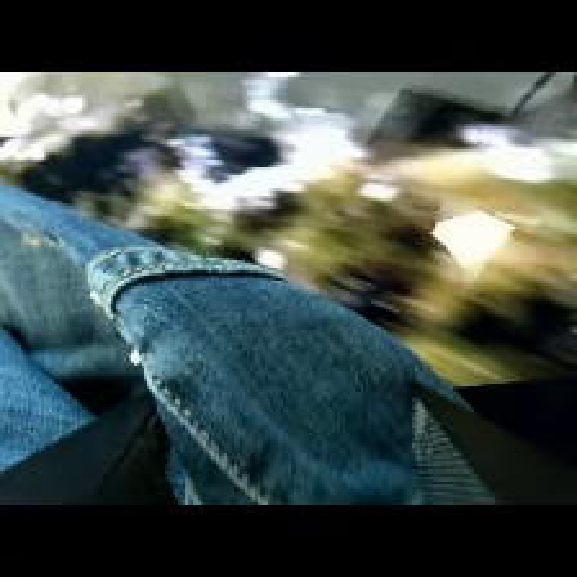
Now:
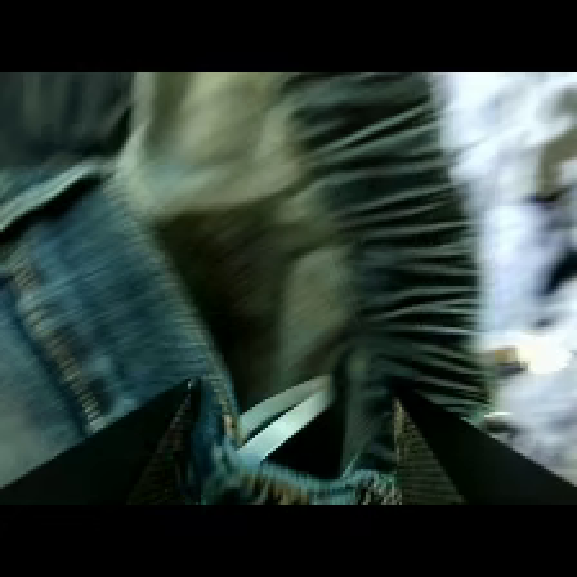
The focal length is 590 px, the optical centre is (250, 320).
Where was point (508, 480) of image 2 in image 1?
on the gripper
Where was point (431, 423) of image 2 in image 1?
on the gripper
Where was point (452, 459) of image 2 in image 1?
on the gripper
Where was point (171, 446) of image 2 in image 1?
on the gripper
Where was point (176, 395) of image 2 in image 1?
on the gripper
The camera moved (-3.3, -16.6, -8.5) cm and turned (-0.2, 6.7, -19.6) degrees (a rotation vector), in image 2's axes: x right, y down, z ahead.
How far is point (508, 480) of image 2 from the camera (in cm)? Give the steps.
Match in image 1: it moves with the camera, so can't triangulate
Depth ≈ 11.4 cm
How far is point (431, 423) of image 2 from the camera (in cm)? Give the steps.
Match in image 1: it moves with the camera, so can't triangulate
Depth ≈ 14.6 cm
